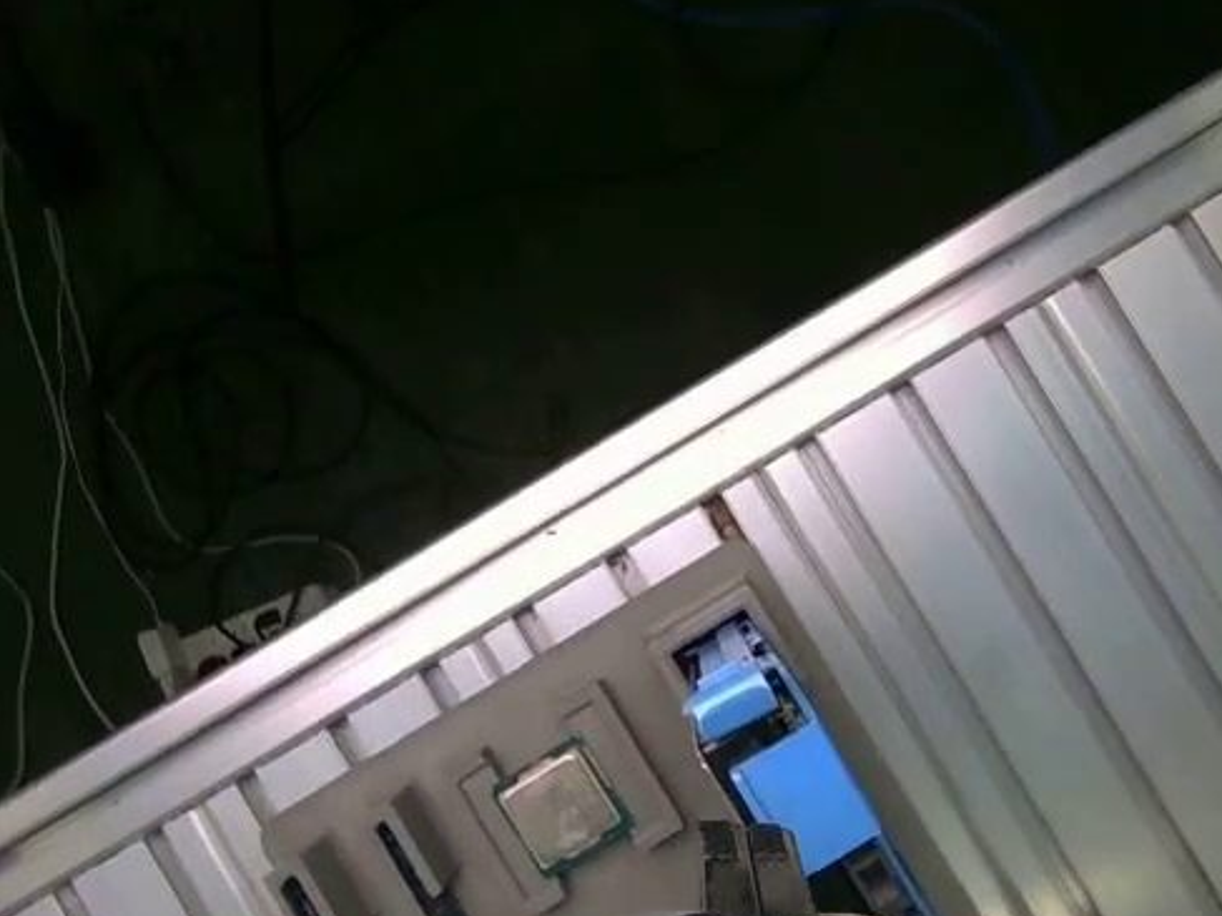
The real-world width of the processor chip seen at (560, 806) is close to 3 centimeters.
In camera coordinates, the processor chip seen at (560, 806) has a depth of 34 centimeters.
